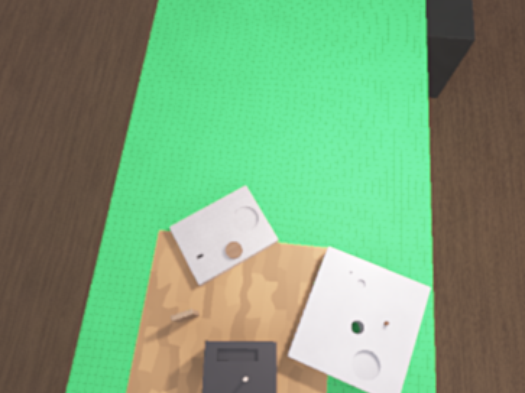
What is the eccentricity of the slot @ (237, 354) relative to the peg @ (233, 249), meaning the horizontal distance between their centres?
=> 141 millimeters.
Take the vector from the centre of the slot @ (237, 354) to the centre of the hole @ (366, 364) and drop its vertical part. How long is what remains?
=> 165 millimeters.
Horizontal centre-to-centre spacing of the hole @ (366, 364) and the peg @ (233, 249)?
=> 235 millimeters.
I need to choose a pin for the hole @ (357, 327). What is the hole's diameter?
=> 19 millimeters.
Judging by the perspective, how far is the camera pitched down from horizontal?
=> 72°.
